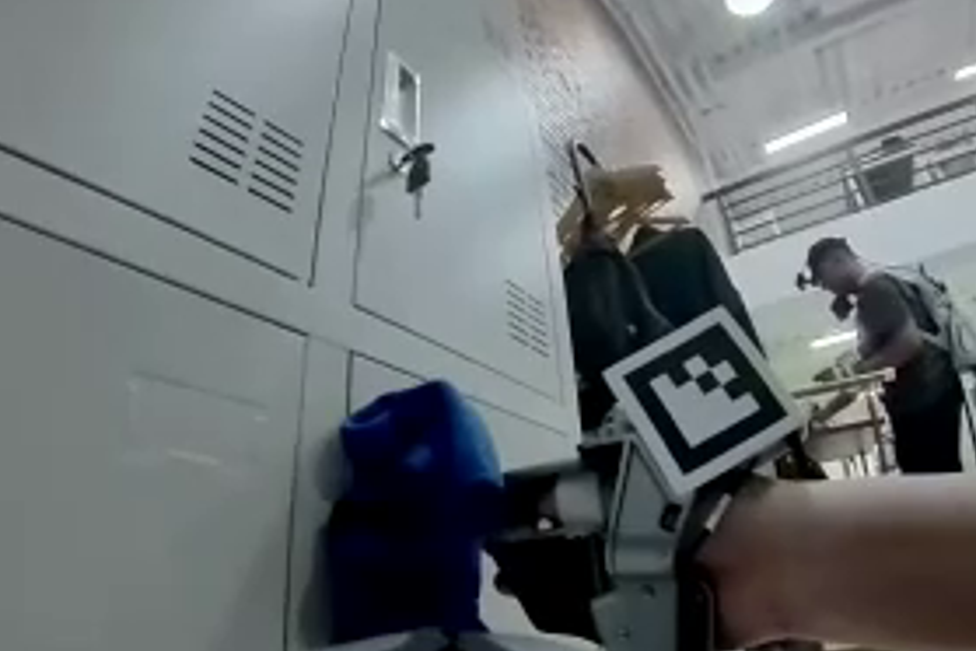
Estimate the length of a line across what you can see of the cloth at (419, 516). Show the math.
Real size ≈ 8.6 cm
Endpoints: (330, 505), (500, 526)
Size in pixels = sqrt((500 - 330)^2 + (526 - 505)^2) = 171 px
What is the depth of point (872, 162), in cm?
378.6
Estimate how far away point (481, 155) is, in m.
0.50
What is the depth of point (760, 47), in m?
3.66
